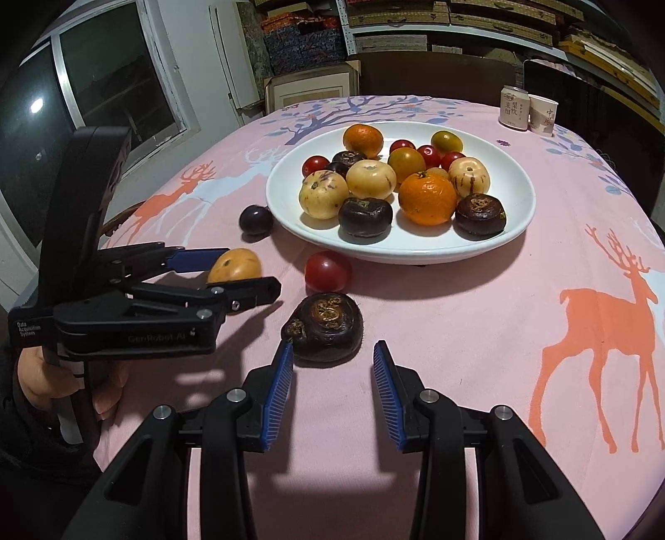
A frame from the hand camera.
In a depth visualization where nearer surfaces are drawn brighter, which would appear brighter, the dark plum or the wrinkled dark fruit at column 325, row 325? -> the wrinkled dark fruit
Suppose scene points in front of the lens get negative z values. Which object's z is the minimum of the two, the dark plum or the wrinkled dark fruit at column 325, row 325? -> the dark plum
